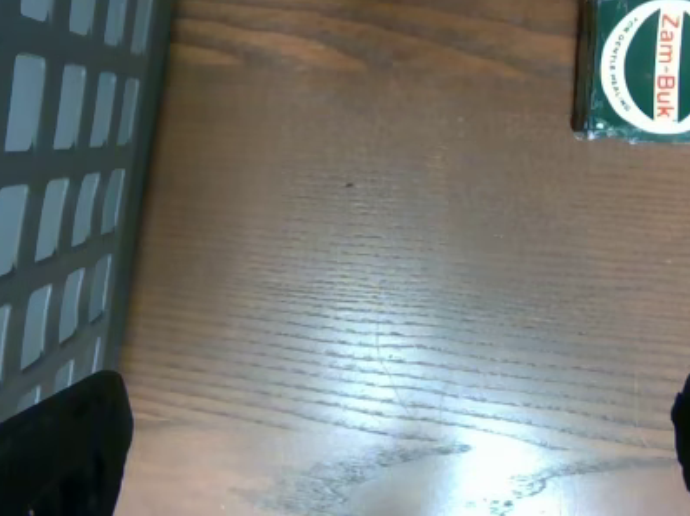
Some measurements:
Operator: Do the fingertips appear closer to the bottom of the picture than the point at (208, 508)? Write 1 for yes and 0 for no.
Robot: 0
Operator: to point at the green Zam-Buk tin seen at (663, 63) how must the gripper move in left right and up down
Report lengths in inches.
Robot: 4.4 to the right; 0.9 up
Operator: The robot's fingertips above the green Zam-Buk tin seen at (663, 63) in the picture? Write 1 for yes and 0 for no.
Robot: 0
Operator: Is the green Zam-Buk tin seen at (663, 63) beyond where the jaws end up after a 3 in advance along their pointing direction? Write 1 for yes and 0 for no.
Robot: 1
